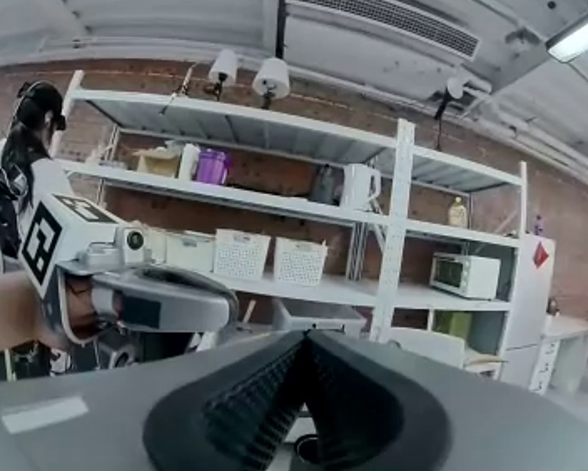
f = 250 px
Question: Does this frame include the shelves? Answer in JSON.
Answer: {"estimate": true}

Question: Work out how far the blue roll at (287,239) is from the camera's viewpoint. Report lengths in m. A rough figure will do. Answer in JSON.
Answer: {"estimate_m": null}

